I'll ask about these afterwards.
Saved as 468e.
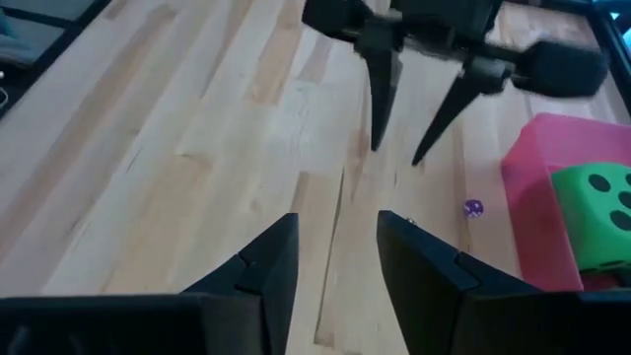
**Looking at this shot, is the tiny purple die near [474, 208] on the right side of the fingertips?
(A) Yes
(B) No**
A

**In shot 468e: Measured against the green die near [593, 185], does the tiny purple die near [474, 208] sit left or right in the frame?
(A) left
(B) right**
A

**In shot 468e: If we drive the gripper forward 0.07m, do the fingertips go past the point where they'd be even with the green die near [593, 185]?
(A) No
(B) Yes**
A

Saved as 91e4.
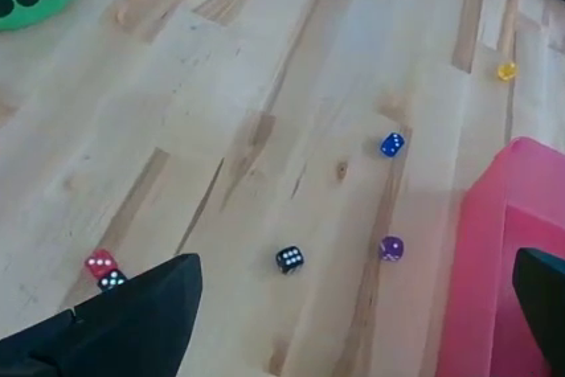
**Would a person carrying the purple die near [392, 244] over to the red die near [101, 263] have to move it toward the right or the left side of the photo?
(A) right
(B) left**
B

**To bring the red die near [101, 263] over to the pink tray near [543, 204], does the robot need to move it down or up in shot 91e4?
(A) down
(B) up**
B

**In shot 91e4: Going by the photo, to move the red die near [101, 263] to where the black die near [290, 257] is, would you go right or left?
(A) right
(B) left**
A

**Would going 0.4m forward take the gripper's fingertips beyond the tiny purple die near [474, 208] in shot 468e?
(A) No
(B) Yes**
B

